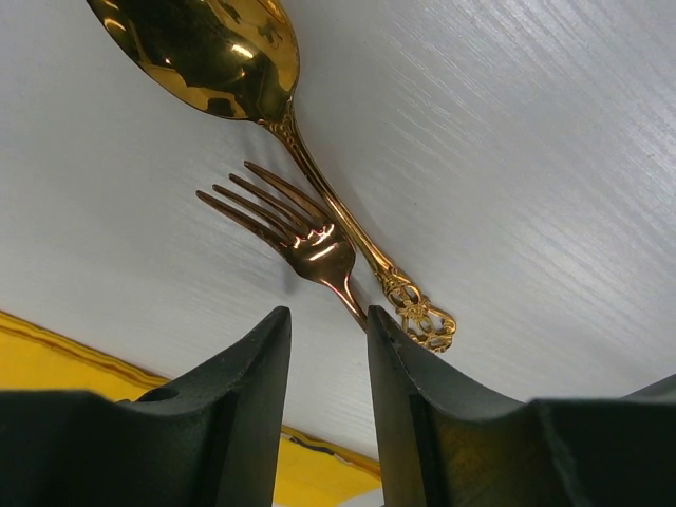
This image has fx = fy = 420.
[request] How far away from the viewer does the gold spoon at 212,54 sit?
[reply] 0.091 m.
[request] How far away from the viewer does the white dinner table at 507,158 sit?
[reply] 0.116 m.
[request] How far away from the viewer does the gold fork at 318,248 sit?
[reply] 0.137 m.
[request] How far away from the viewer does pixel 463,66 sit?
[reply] 0.101 m.
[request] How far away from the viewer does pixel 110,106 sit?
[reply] 0.111 m.
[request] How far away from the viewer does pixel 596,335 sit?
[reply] 0.162 m.
